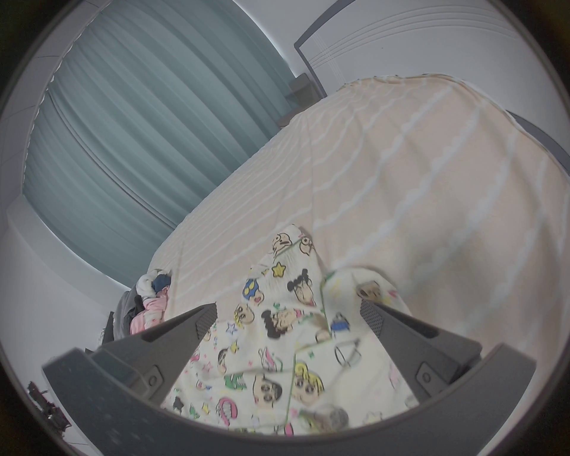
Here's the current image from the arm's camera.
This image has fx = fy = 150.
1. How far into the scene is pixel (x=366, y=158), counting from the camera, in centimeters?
Relative to the camera, pixel (x=366, y=158) sits at a depth of 23.6 cm.
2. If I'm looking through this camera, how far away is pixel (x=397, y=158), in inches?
The camera is separated from pixel (x=397, y=158) by 7.2 in.
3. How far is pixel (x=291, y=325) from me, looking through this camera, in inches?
Looking through the camera, pixel (x=291, y=325) is about 6.8 in away.
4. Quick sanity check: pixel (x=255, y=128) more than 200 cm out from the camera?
no
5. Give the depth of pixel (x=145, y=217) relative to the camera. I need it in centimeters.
In this image, the depth of pixel (x=145, y=217) is roughly 119.0 cm.
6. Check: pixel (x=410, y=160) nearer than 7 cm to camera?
no
